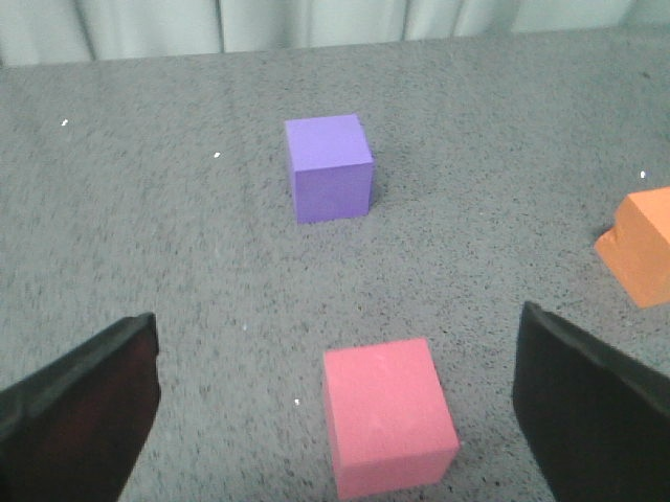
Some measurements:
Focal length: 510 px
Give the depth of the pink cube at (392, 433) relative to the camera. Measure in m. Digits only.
0.256
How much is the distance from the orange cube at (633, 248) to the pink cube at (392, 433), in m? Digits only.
0.234
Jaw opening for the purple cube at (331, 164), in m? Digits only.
0.063
